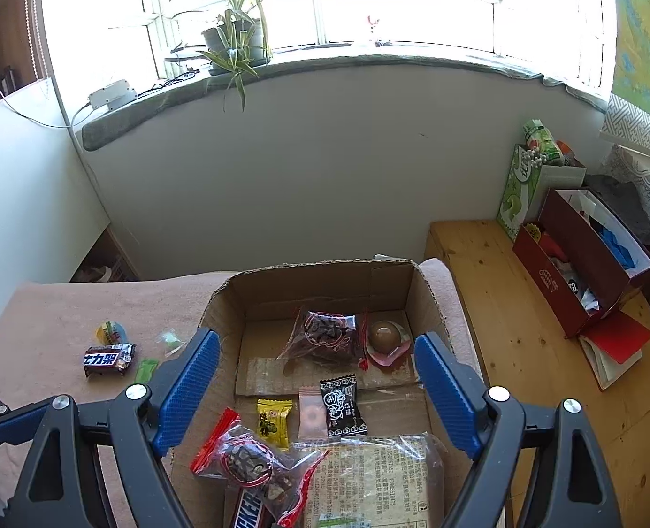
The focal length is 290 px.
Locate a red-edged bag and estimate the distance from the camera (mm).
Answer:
[252,465], 132 mm

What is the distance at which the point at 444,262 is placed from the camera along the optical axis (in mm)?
679

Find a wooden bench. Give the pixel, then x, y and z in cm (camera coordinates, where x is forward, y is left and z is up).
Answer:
(524, 317), at (50.9, -43.2, -11.8)

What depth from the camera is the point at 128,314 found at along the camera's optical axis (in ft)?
0.969

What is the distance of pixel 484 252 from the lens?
658 mm

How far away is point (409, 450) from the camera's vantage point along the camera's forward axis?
140 millimetres

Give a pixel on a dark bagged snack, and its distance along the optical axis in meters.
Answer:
(327, 336), 0.213 meters

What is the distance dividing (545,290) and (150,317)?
0.754 metres

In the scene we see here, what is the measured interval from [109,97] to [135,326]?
677 millimetres

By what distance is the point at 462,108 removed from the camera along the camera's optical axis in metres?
0.534

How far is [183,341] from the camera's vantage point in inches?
10.00

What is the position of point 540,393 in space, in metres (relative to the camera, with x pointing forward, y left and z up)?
(0.385, -0.402, -0.242)

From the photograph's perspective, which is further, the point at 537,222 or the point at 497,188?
the point at 497,188

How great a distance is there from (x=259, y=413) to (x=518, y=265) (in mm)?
691

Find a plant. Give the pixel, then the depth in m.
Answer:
[233,40], 0.351 m

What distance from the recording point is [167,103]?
0.506 meters

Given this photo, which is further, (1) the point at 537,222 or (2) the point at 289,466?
(1) the point at 537,222

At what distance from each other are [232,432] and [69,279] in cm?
75.5

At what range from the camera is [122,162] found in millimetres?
591

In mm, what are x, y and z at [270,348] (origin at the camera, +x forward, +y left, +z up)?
(248, 48, -75)

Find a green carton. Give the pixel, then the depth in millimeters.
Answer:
(524,181), 572 millimeters

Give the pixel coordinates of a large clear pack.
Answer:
(379, 491)
